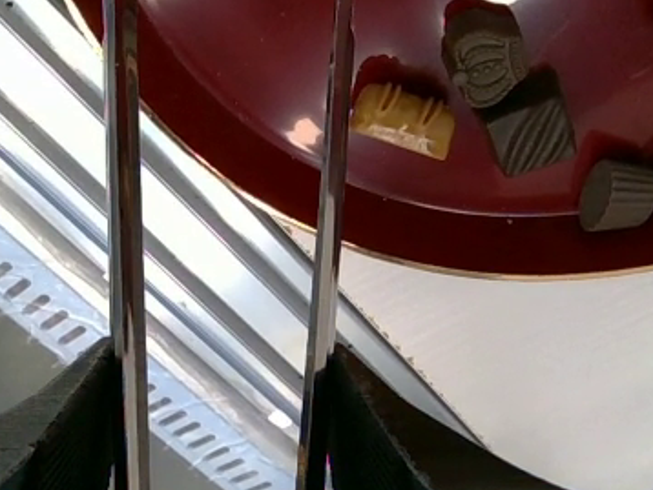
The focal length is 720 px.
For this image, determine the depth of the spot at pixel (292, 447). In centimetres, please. 35.3 centimetres.
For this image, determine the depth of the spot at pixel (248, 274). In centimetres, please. 29.3 centimetres.
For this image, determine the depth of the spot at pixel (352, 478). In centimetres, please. 10.0 centimetres.
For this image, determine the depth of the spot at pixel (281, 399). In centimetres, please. 33.4 centimetres.
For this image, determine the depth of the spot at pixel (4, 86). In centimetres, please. 24.7 centimetres.
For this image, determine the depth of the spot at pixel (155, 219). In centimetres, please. 27.9 centimetres.
